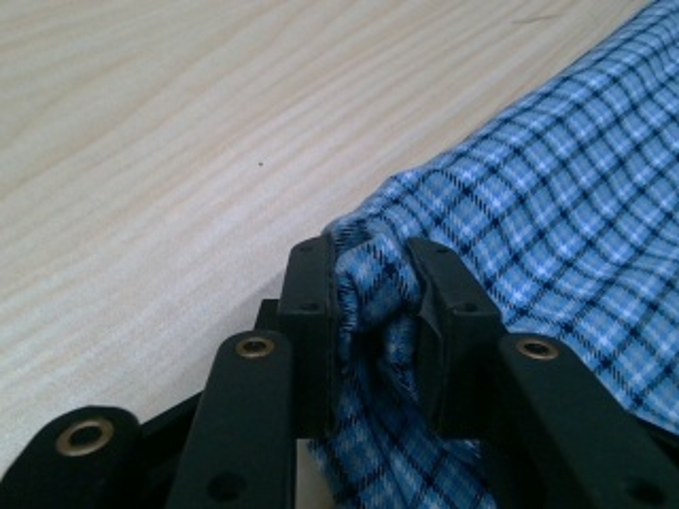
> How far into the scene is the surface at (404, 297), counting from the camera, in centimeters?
9.0 cm.
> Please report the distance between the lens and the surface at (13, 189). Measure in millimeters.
130 mm from the camera.
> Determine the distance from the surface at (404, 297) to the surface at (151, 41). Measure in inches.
~5.8 in
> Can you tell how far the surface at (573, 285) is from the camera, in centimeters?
Roughly 10.1 cm.
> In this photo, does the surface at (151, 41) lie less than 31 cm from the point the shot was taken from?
yes
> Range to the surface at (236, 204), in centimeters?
Looks like 13.7 cm.
